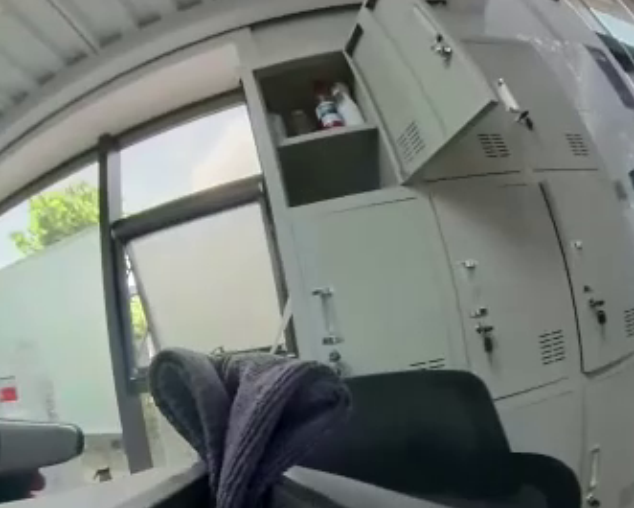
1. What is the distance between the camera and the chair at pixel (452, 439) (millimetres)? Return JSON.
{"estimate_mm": 341}
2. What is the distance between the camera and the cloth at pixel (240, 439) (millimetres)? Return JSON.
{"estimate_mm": 69}
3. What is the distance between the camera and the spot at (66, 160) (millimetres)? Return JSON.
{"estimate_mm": 1563}
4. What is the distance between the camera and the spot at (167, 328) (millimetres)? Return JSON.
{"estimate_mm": 1390}
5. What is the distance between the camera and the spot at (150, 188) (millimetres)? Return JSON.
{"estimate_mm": 1560}
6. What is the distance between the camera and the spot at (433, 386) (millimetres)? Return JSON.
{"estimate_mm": 404}
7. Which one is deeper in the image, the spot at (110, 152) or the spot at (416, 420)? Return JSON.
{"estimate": "spot at (110, 152)"}
